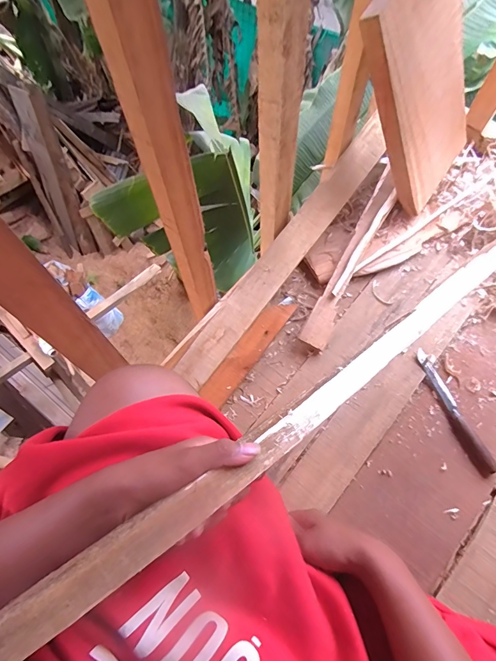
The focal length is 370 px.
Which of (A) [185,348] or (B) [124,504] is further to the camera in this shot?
(A) [185,348]

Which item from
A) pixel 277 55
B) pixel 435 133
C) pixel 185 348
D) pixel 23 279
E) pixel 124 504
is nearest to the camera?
pixel 124 504

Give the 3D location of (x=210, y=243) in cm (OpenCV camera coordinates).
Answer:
(-11.7, -25.7, 119.5)

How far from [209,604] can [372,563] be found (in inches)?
6.99

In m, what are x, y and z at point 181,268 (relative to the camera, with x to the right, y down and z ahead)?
(-0.096, -0.083, 0.549)

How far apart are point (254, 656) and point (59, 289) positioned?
40.6 cm

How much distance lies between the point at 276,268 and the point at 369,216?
0.676 feet

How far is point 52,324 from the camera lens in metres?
0.397

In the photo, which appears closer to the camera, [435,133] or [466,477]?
[466,477]

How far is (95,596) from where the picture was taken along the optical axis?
24.4 centimetres

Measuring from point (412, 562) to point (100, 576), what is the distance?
46.2 cm

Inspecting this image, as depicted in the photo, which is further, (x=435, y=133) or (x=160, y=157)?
(x=435, y=133)

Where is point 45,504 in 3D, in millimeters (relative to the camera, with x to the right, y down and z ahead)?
(-194, 168, 330)

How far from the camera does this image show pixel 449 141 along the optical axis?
2.417 ft

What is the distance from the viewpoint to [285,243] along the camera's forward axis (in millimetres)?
679

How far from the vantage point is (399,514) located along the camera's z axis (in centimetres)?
53.1

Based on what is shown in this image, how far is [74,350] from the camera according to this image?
0.437 metres

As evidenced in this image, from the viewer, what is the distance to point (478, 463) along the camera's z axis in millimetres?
556

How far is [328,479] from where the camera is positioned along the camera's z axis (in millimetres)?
556

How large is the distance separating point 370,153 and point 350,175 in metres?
0.066

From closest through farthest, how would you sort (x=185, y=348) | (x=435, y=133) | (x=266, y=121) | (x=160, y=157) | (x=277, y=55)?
(x=160, y=157)
(x=277, y=55)
(x=266, y=121)
(x=185, y=348)
(x=435, y=133)

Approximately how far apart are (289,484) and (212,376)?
0.698 ft

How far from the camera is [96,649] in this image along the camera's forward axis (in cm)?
30.3
